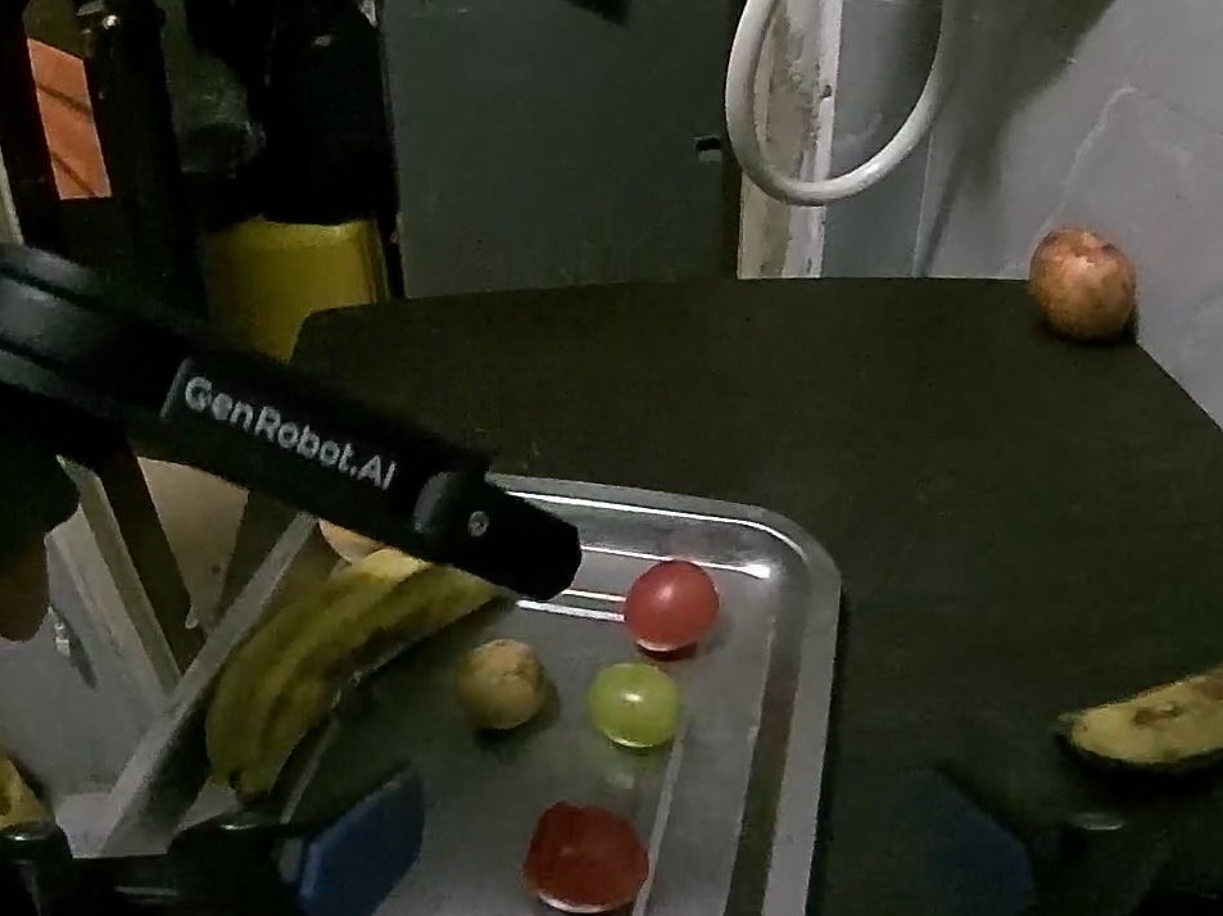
- depth from camera for the yellow container
- 62 inches
- Hey, how wide's the small brown fruit?
- 1 inch
- For the reddish apple and the green grape, which is farther from the camera?
- The reddish apple
- If I'm looking through this camera, how far away is the steel tray?
- 12 inches
